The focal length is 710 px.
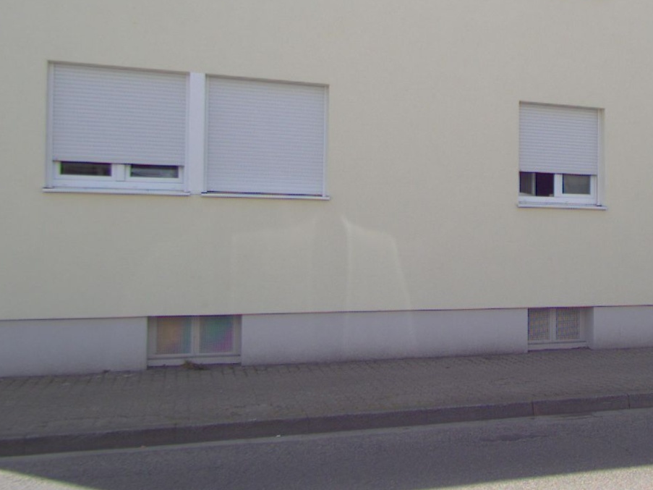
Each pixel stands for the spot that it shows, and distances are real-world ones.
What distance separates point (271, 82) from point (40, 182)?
8.35 feet

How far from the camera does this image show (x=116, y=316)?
7.98 metres

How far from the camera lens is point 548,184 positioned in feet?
29.4

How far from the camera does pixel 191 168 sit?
8.07m

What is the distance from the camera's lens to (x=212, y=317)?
8.44m

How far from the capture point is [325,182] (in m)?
8.32

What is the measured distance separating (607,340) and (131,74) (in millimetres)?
6158

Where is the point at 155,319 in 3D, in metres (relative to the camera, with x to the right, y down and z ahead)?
(-1.81, 0.77, 8.26)

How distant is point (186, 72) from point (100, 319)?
2.64m

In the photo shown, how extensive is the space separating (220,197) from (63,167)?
60.9 inches

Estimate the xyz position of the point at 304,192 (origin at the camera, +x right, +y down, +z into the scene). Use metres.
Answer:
(-0.23, -0.58, 8.29)

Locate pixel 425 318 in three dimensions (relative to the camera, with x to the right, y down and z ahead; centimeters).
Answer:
(121, 86, 859)

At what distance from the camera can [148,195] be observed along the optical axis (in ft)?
26.2

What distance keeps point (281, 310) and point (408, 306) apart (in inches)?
58.6

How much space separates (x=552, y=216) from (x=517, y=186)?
0.62 metres

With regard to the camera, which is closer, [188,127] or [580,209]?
[188,127]

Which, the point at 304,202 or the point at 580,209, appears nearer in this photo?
the point at 304,202

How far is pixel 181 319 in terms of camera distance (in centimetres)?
834

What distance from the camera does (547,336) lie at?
866cm

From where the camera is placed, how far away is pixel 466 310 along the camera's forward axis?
28.5 ft
